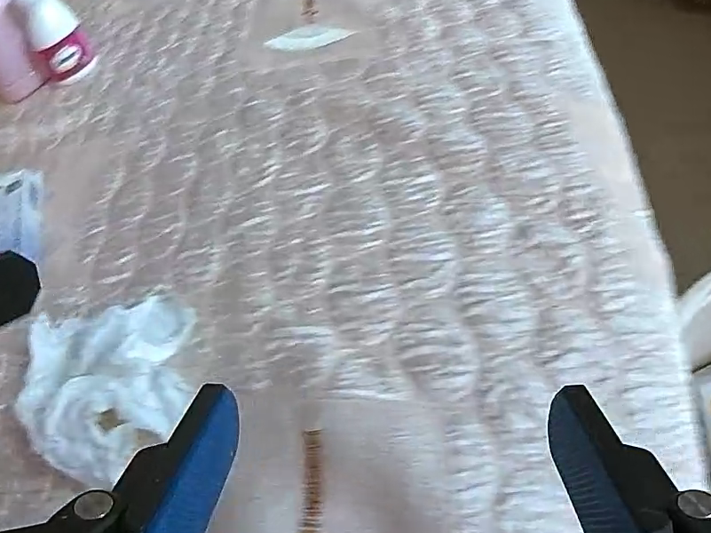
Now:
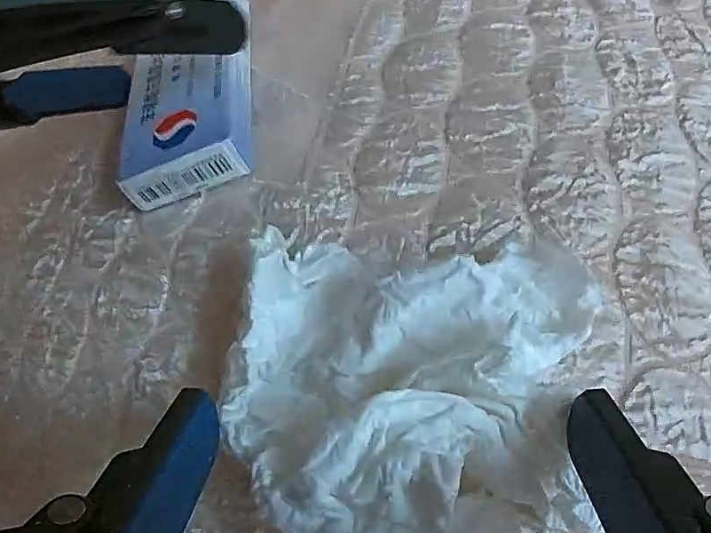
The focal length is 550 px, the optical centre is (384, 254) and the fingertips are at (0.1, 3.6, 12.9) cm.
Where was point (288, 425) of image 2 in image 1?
[49, 402]
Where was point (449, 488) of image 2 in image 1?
[97, 418]
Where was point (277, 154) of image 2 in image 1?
[53, 273]
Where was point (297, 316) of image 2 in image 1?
[56, 354]
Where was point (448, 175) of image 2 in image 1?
[136, 265]
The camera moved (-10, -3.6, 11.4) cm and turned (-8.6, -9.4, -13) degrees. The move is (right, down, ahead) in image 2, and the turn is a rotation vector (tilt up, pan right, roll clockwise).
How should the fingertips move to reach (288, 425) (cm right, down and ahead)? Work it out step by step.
Match in image 1: (49, 402)
Lens distortion: too large to triangulate
Depth by eye: about 12.0 cm
Right of the camera: about -2.2 cm
Down from the camera: about 3.9 cm
From the fingertips = (right, down, depth) - fingertips = (-2.2, 3.9, 12.0) - (0.1, 3.6, 12.9) = (-2.3, 0.3, -0.9) cm
Would the fingertips close on that exact spot? maybe
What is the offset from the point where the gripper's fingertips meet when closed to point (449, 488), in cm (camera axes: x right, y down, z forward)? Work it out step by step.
Match in image 1: (97, 418)
Lens distortion: too large to triangulate
Depth by eye: about 11.5 cm
Right of the camera: about 1.5 cm
Down from the camera: about 5.2 cm
From the fingertips = (right, down, depth) - fingertips = (1.5, 5.2, 11.5) - (0.1, 3.6, 12.9) = (1.4, 1.6, -1.4) cm
Would the fingertips close on that exact spot? maybe
